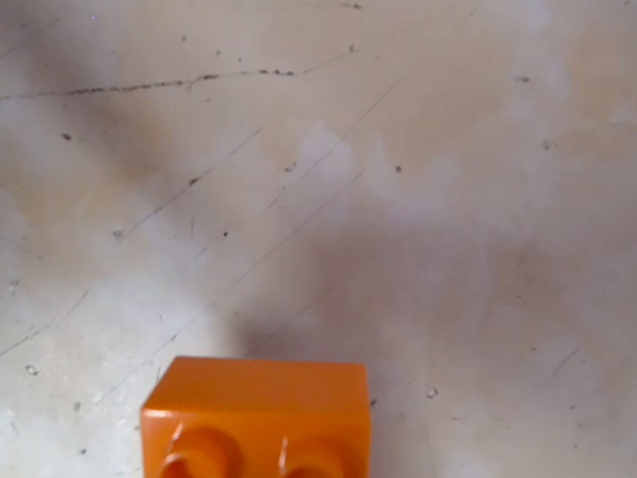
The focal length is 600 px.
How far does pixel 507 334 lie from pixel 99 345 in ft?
0.312

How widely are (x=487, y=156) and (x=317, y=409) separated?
0.076 metres

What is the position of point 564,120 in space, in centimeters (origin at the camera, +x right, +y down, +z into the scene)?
(5.2, -2.3, 13.8)

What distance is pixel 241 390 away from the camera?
0.088m

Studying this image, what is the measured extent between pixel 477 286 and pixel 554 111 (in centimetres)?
3.8

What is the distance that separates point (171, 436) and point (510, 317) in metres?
0.091

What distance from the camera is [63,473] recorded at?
0.455 ft

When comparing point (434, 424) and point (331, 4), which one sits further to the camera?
point (434, 424)

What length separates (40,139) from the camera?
12.4 centimetres

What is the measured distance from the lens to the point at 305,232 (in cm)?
13.5

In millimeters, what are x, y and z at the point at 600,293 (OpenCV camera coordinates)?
(64, 12, 147)

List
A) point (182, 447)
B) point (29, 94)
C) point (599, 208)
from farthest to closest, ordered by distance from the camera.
point (599, 208)
point (29, 94)
point (182, 447)

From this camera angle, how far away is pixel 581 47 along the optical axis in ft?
0.446

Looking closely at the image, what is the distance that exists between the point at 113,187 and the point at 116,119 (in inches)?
0.53

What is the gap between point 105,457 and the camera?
13.9cm

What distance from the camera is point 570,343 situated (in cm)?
14.9

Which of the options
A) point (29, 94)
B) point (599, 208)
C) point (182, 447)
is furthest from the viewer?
point (599, 208)

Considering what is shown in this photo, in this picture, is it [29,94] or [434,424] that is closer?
[29,94]

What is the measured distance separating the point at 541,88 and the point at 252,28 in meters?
0.062

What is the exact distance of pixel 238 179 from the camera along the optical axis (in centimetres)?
13.1

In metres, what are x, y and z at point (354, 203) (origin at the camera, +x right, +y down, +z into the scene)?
(0.007, -0.007, 0.136)

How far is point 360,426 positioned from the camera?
0.268ft
